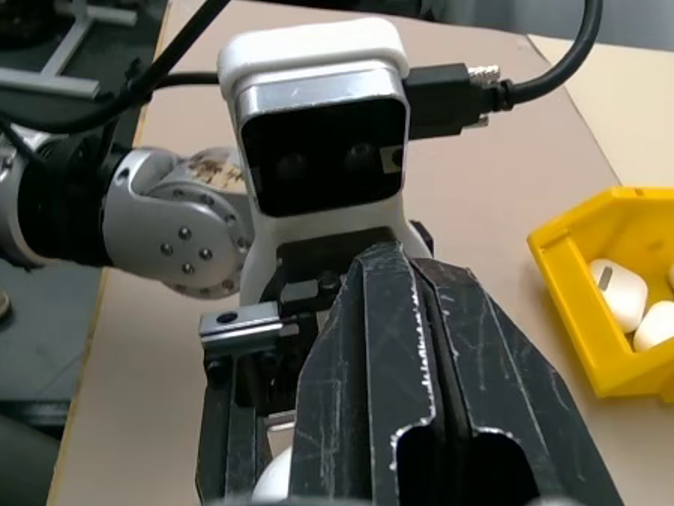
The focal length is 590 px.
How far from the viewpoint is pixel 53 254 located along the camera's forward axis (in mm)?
273

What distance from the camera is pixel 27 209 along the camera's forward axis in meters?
0.260

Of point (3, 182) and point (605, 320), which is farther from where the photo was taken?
point (605, 320)

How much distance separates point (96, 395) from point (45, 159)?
128mm

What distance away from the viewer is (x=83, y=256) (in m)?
0.270

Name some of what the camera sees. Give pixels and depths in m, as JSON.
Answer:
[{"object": "bin", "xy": [635, 236], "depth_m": 0.385}]

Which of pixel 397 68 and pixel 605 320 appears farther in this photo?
pixel 605 320

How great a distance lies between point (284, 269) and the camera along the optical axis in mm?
179

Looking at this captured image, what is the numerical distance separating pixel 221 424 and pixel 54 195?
0.155 meters

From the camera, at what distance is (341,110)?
5.49 inches

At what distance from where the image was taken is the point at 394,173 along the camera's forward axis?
0.159 metres

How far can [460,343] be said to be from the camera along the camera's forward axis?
6.7 centimetres

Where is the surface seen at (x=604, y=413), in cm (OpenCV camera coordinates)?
(15.9, 9.5, 34.5)

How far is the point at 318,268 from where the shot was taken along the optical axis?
0.180m

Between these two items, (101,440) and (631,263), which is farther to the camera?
(631,263)

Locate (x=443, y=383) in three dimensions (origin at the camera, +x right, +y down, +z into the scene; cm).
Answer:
(1.2, 1.4, 6.4)
